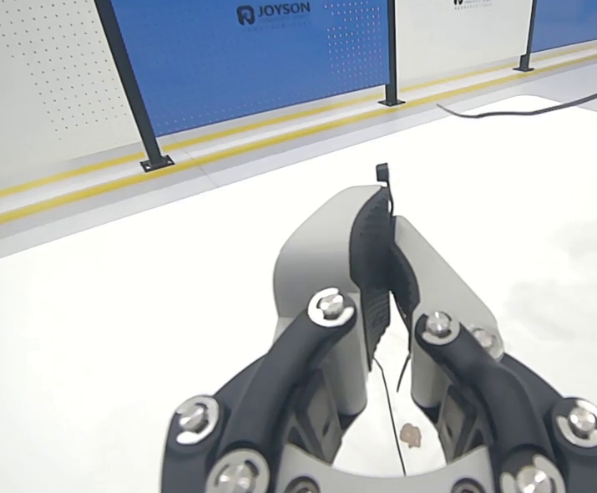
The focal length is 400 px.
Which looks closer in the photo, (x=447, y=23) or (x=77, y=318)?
(x=77, y=318)

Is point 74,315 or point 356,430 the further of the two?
point 74,315

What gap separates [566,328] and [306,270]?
0.23 metres

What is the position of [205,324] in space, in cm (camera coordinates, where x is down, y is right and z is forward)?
(5.6, -6.5, 30.8)

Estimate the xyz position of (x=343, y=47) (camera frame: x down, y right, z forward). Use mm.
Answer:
(-1169, 251, 2257)

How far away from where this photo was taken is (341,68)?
2321mm

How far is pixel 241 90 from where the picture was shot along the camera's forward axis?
7.080 feet

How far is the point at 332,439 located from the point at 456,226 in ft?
1.00

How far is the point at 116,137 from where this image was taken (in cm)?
200.7

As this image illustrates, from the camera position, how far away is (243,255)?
1.236 feet

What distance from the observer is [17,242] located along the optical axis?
1.79 meters

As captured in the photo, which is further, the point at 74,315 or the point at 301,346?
the point at 74,315

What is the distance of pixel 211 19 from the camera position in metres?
1.92

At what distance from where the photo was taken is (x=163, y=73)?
6.425 feet

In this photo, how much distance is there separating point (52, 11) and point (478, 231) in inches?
76.18

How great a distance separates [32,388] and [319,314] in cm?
27.0

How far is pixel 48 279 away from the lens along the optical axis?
0.39m

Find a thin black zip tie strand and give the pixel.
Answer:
(533,113)
